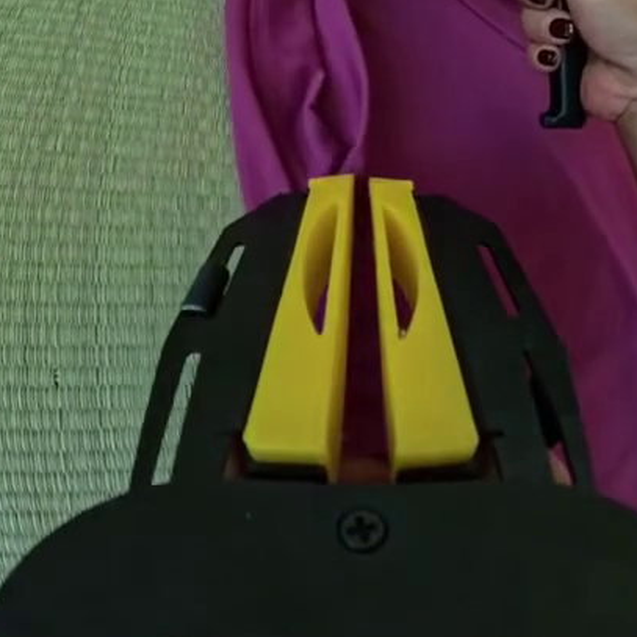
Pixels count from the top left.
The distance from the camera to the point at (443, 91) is 25 cm.
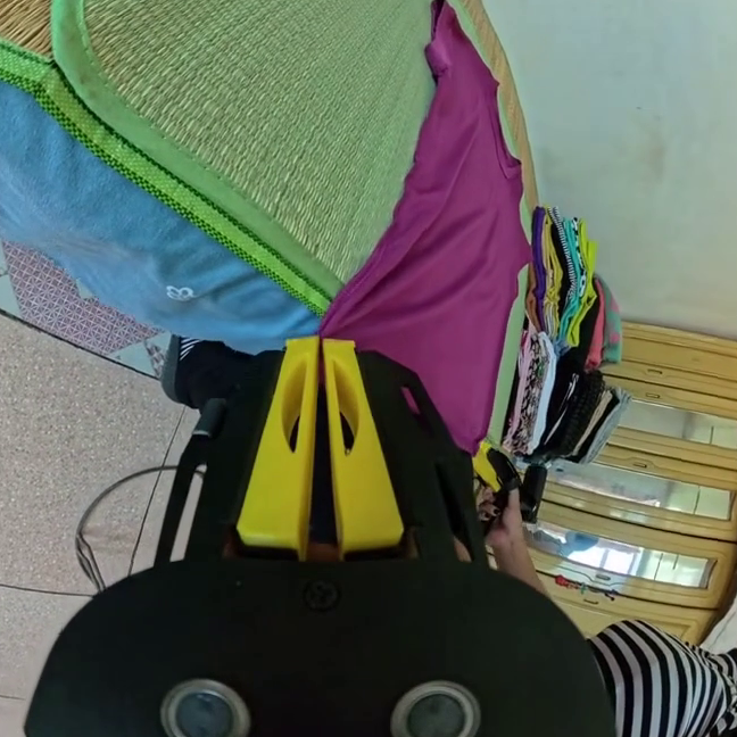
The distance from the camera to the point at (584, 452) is 125 cm.
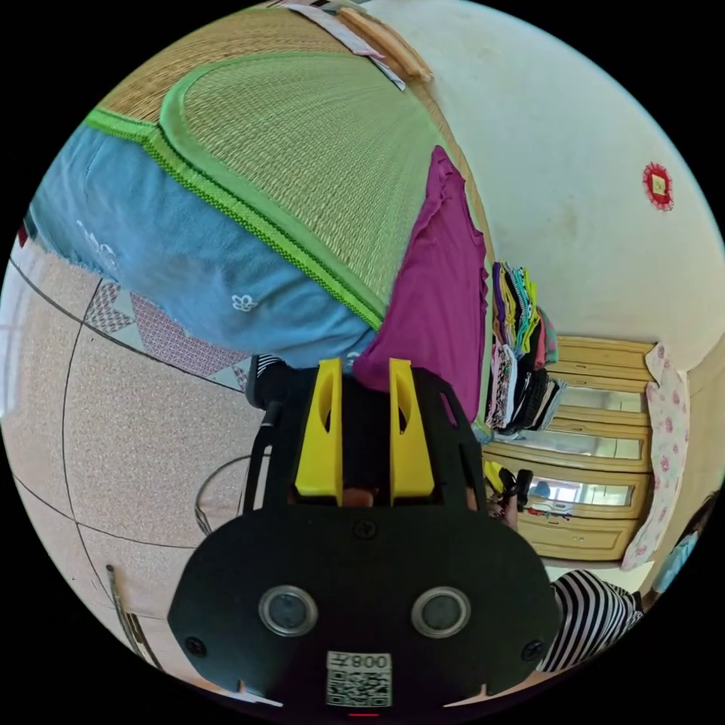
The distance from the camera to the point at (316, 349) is 26 cm.
